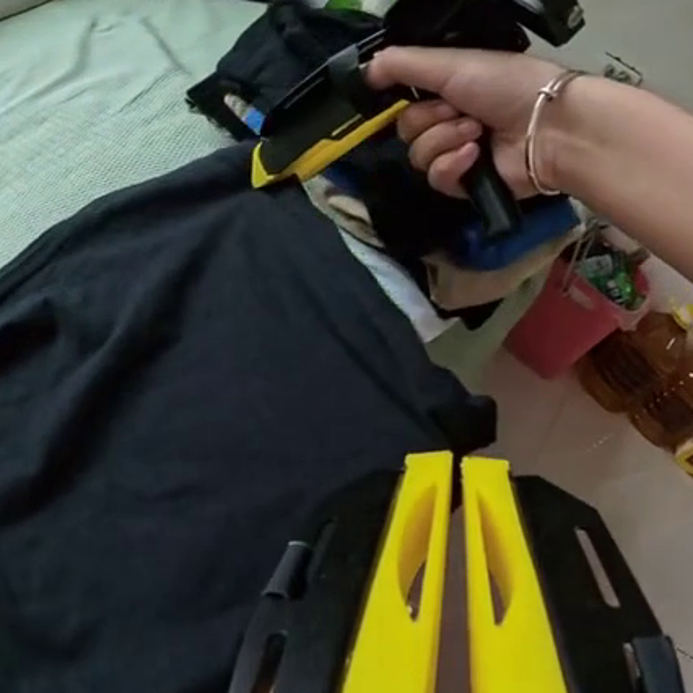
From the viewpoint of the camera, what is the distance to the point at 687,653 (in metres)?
0.753

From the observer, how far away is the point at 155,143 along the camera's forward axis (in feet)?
1.883

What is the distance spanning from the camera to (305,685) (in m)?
0.059

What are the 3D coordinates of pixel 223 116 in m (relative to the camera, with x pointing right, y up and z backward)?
(-0.153, 0.274, -0.524)

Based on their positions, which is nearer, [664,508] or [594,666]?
[594,666]

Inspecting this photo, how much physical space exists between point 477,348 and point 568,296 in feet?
2.012

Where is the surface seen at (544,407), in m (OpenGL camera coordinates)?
(0.526, -0.148, -1.145)

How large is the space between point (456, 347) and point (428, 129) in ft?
0.903

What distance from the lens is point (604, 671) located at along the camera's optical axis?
0.052 meters

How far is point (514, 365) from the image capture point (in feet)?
3.975

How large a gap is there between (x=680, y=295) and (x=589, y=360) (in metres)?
0.322

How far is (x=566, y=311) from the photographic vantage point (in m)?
1.037

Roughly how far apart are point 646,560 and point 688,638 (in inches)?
10.23

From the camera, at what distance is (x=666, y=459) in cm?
113.7

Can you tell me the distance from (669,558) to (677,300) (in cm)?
72.7

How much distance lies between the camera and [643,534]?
0.960 m

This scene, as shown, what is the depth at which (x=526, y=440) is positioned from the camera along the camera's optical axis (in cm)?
106.9

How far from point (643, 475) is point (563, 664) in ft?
4.389

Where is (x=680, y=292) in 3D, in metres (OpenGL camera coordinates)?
(0.870, 0.203, -1.030)
